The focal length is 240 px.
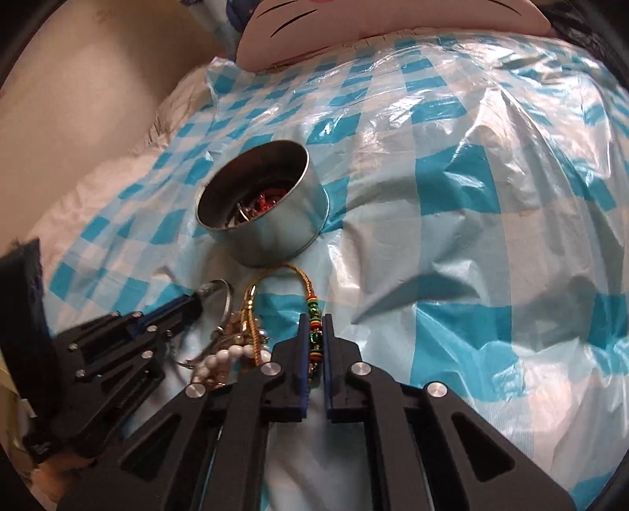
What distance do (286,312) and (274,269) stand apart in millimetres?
43

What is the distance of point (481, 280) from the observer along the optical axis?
0.348ft

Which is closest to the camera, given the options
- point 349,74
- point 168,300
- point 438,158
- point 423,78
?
point 438,158

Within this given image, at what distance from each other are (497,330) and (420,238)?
69mm

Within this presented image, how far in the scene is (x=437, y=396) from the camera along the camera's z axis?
6.1 centimetres

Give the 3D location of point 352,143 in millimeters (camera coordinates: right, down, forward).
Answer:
(34, -113, 207)

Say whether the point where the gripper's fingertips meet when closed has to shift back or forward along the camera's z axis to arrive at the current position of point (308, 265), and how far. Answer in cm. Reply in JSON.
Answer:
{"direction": "forward", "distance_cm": 3.3}

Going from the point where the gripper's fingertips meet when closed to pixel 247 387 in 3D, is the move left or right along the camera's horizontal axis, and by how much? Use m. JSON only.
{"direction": "left", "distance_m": 0.023}

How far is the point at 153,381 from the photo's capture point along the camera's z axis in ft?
0.33

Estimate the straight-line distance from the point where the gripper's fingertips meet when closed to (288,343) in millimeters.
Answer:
35

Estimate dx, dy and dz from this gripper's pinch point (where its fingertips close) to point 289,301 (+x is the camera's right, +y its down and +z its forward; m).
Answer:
(-0.017, -0.014, 0.015)

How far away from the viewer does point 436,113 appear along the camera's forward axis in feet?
0.57

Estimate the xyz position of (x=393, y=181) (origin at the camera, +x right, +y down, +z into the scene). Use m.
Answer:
(0.055, -0.058, 0.158)

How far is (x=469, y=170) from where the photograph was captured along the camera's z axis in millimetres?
127

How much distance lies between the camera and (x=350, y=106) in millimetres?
255

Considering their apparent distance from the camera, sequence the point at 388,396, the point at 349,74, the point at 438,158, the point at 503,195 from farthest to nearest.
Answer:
the point at 349,74 > the point at 438,158 > the point at 503,195 > the point at 388,396

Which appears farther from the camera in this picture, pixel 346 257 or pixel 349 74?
pixel 349 74

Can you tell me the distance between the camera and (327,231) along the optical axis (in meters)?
0.17

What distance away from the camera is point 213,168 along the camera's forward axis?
0.30 m

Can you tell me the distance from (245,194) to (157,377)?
17.0cm

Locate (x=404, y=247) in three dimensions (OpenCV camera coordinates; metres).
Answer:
(0.051, -0.009, 0.134)

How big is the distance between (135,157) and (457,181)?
0.73 metres

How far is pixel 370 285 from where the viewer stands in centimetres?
13.4

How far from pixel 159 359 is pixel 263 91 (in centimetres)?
68.2

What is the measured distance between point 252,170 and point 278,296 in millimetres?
124

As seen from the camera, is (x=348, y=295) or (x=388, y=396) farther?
(x=348, y=295)

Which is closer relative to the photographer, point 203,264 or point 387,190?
point 387,190
